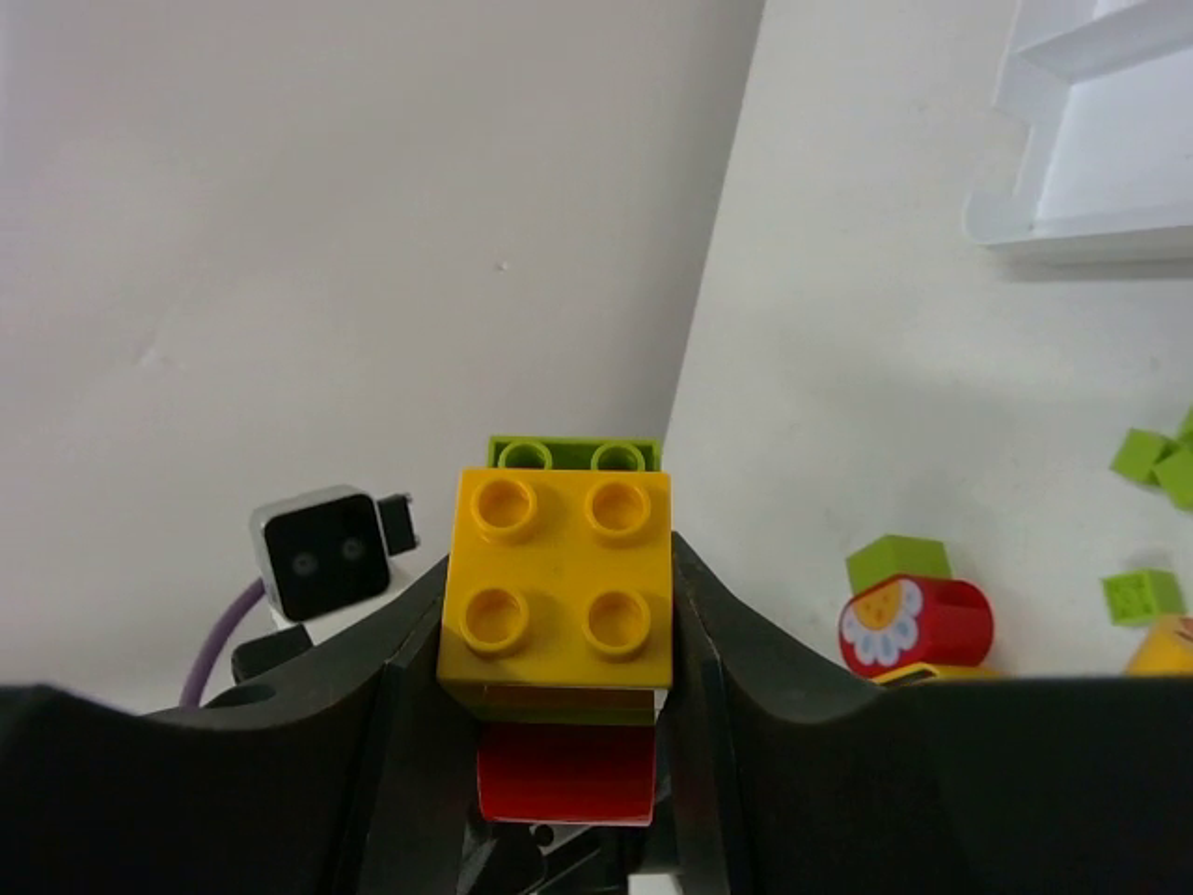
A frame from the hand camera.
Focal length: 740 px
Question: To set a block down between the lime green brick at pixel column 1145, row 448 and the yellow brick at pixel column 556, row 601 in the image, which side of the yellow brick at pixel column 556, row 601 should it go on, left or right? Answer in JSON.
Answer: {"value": "right"}

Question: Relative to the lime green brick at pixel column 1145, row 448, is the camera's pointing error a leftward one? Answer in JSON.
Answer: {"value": "yes"}

